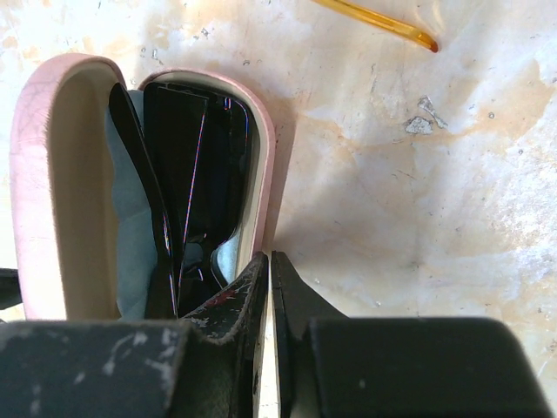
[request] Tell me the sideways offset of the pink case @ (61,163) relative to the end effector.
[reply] Left 2.3 inches
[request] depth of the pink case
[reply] 3.9 inches
